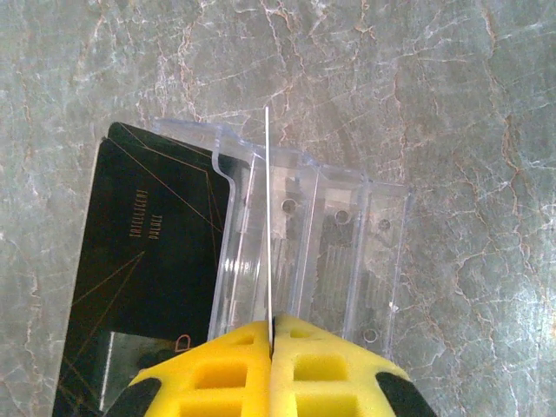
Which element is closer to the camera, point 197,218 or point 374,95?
point 197,218

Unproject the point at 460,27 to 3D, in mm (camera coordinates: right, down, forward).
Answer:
(107, -104, 194)

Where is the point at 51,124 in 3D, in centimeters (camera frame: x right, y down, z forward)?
(-15.1, -5.8, 23.1)

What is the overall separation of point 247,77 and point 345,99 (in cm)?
6.2

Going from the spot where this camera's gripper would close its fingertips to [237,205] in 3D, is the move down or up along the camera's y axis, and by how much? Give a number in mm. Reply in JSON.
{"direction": "up", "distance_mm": 36}

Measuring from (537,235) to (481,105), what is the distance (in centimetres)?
7.6

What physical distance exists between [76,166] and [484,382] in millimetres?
274

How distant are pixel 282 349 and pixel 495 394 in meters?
0.168

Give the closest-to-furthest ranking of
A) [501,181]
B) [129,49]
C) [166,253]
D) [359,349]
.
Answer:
[359,349]
[166,253]
[501,181]
[129,49]

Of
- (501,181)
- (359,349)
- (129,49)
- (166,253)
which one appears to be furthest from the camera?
(129,49)

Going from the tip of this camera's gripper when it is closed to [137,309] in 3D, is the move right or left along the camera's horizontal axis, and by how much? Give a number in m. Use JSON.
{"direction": "left", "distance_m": 0.043}

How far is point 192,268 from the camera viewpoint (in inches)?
4.65

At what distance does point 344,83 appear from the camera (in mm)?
201

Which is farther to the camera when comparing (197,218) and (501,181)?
(501,181)

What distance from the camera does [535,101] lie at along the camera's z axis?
0.605 feet

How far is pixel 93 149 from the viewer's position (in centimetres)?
22.4

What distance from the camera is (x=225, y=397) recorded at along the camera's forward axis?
0.059 metres

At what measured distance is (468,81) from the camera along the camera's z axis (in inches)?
7.50

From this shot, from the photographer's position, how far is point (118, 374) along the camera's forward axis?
0.336 ft

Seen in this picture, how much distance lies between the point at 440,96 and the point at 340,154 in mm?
65

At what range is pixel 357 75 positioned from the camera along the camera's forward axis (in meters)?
0.201

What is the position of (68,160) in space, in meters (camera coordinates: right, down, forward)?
(-0.137, -0.033, 0.226)

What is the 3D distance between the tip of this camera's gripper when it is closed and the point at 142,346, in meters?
0.046

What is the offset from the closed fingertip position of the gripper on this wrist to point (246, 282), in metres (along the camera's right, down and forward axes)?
(-0.017, 0.008, 0.104)

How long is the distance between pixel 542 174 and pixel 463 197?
0.042 meters

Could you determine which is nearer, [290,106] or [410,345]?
[410,345]

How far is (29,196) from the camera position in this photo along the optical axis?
0.751ft
